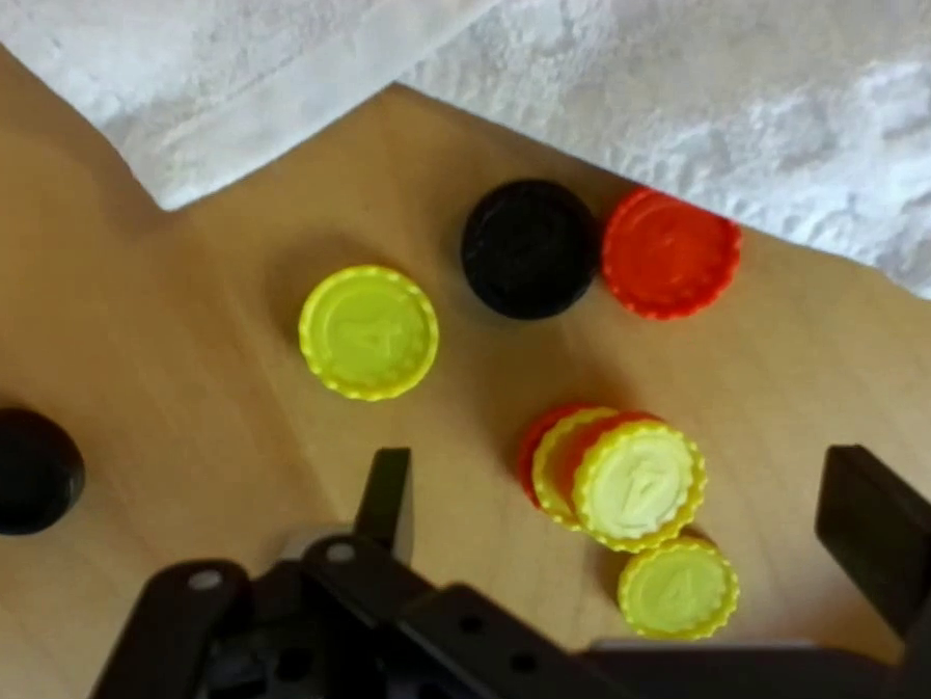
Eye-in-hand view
### How wide does the hand have to open to take the black disc located at 529,248?
1: 0.03 metres
2: 0.02 metres
3: 0.01 metres
1

### which of the loose yellow disc located at 679,590 and the red disc located at 669,254 does the camera see from farther away
1: the red disc
2: the loose yellow disc
2

### Measure the straight-line distance from the white cloth located at 743,114 to the loose yellow disc located at 679,590.
1: 0.41 metres
2: 0.22 metres
3: 0.77 metres
4: 0.12 metres
4

### The stacked discs — depth?
1: 0.17 metres
2: 0.74 metres
3: 0.36 metres
4: 1.53 metres
1

### Distance of the black disc located at 529,248 from the lens?
1: 0.55 metres
2: 0.17 metres
3: 0.98 metres
4: 0.31 metres
2

